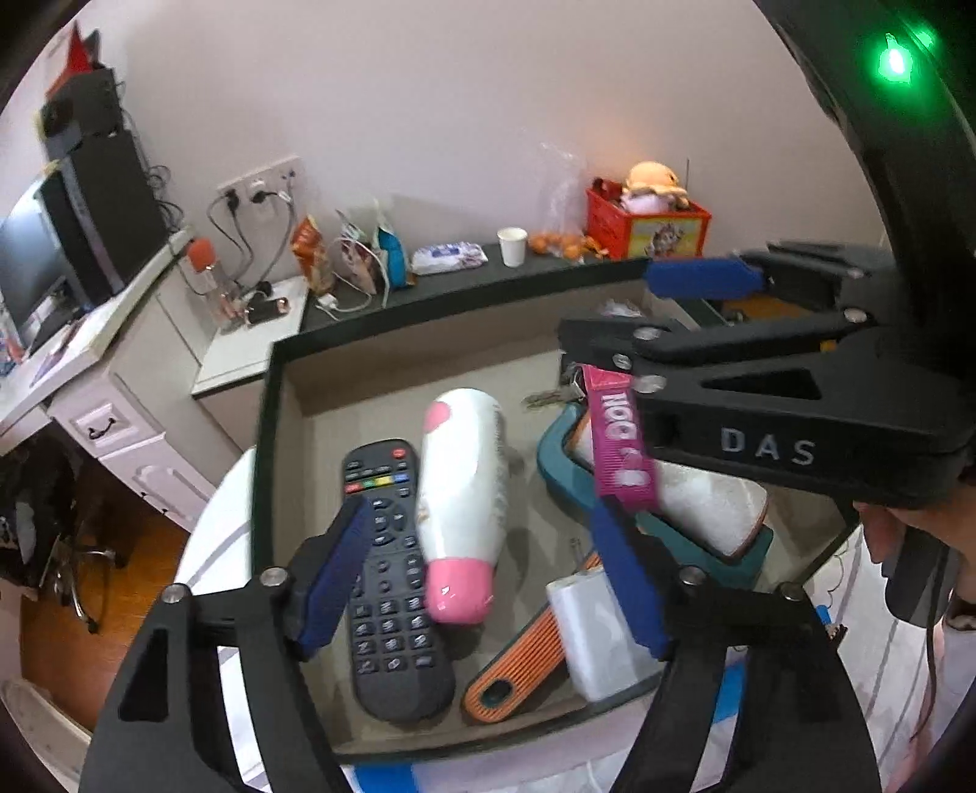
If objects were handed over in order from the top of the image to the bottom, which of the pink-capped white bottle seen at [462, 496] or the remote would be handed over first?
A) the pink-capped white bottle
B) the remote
A
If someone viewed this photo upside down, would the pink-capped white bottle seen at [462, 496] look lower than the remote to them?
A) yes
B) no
A
